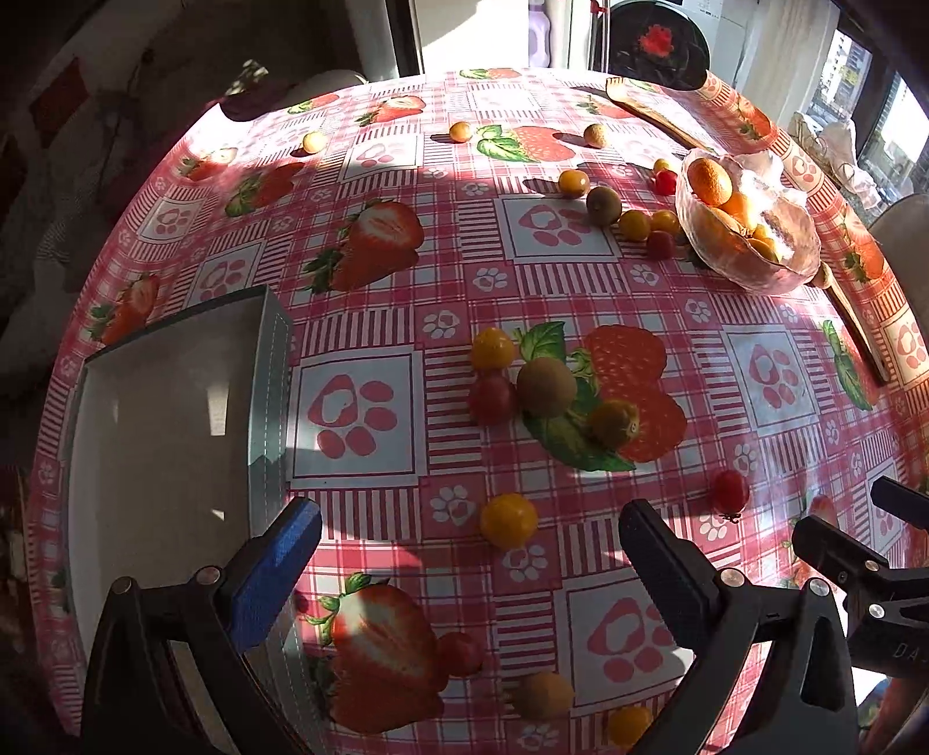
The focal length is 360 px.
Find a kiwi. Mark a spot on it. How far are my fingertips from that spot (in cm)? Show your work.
Where the fingertips would meet: at (467, 490), depth ~ 13.1 cm
Kiwi: at (546, 386), depth ~ 15.1 cm
Forward = object depth - fingertip depth = 15.1 - 13.1 = 2.0 cm
Right of the fingertips ~ 3.4 cm
Down from the fingertips ~ -3.9 cm
Distance = sqrt(forward**2 + right**2 + down**2) = sqrt(2.0**2 + 3.4**2 + (-3.9)**2) = 5.5 cm
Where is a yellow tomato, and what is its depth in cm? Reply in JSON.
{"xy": [508, 517], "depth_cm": 13.4}
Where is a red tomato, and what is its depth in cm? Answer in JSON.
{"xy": [459, 651], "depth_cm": 11.8}
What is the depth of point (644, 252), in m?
0.205
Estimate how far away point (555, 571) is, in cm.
14.1
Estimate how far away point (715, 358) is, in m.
0.173
